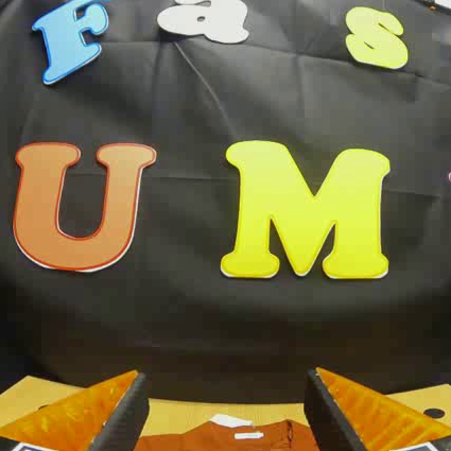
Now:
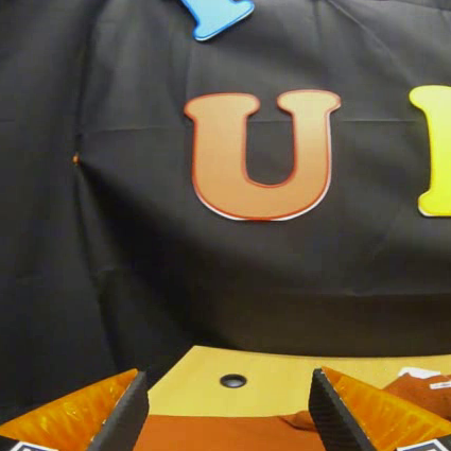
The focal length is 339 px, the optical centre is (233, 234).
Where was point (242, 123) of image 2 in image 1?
[61, 174]
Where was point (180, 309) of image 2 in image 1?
[15, 340]
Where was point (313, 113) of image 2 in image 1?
[127, 167]
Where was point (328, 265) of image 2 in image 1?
[126, 316]
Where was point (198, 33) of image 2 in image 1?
[46, 76]
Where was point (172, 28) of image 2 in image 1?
[28, 67]
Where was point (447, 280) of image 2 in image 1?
[250, 338]
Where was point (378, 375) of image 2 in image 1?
[189, 419]
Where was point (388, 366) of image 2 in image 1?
[203, 412]
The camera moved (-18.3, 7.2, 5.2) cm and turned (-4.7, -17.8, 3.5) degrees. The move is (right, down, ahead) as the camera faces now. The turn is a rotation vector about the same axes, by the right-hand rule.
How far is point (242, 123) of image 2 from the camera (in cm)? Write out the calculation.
Match in image 1: (61, 174)
Lens distortion: too large to triangulate
Estimated depth ≈ 66.5 cm
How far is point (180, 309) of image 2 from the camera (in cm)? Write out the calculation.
Match in image 1: (15, 340)
Lens distortion: too large to triangulate
Estimated depth ≈ 77.2 cm
